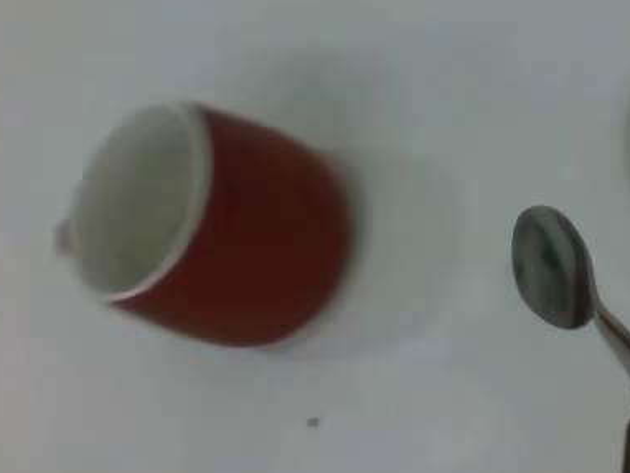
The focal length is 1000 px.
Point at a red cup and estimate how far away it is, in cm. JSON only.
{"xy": [208, 226], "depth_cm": 35.2}
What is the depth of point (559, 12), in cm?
38.8
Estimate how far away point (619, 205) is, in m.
0.35
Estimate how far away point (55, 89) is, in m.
0.59
